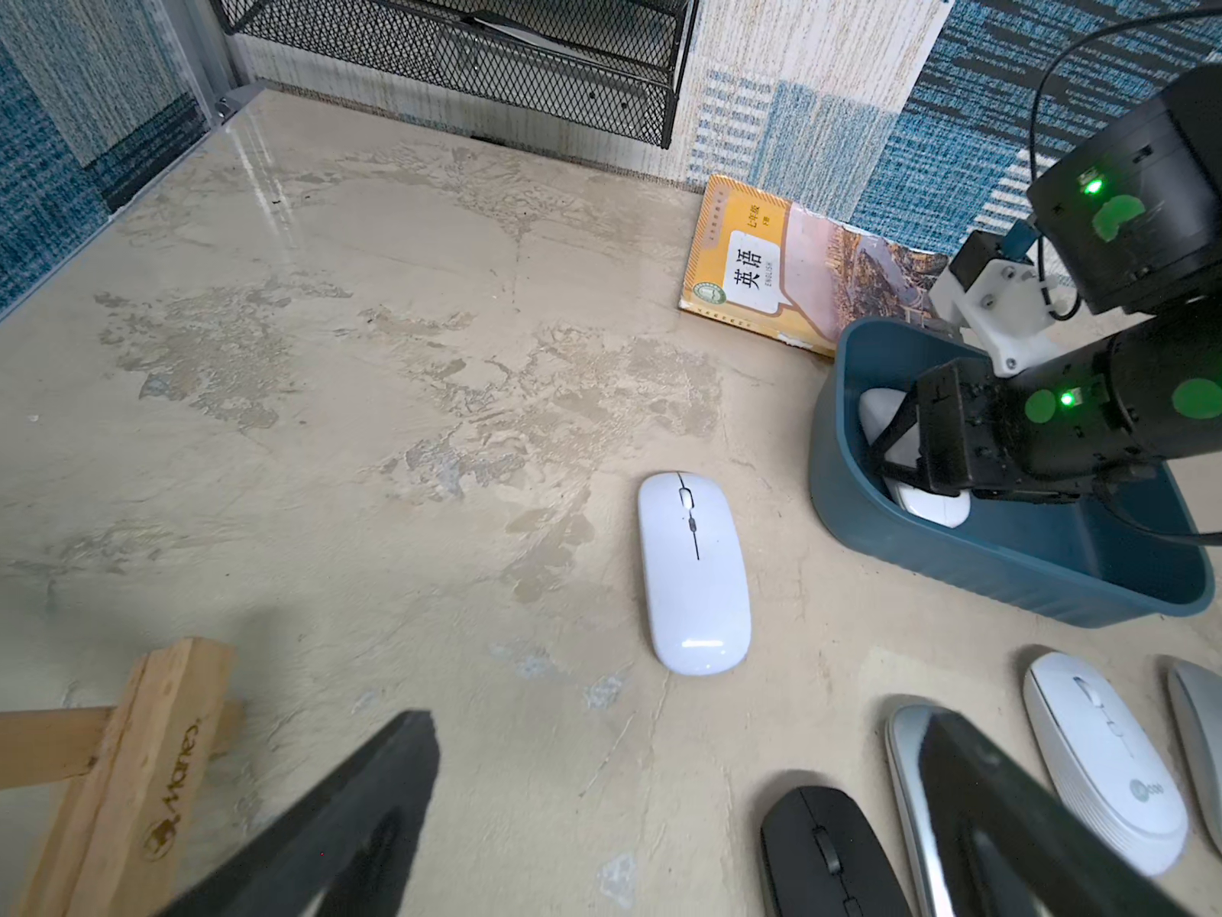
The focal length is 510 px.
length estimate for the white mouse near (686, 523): 10.5 cm
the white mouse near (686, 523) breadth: 5.4 cm
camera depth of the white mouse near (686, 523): 28.4 cm
